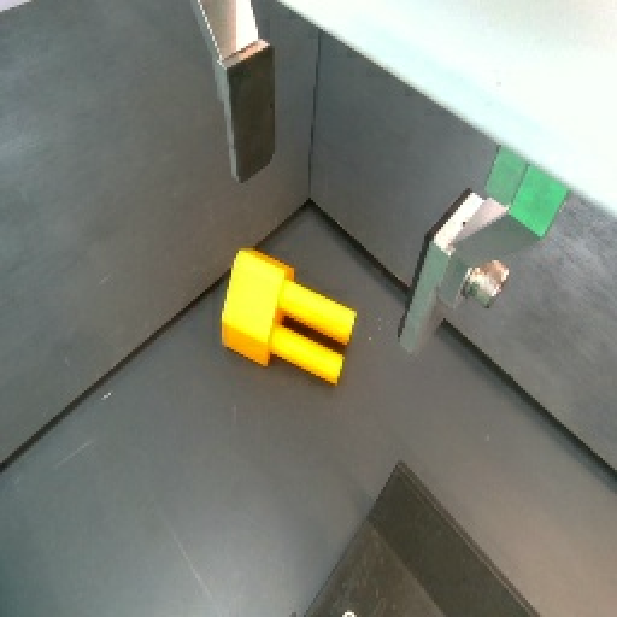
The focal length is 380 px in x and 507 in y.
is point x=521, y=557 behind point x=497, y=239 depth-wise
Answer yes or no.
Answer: yes
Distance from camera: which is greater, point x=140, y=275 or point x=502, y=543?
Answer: point x=140, y=275
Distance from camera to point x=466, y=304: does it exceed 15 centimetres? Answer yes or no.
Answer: yes
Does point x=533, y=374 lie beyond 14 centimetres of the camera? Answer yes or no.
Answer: yes
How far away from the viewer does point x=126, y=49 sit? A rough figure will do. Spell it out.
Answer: thirty-one centimetres
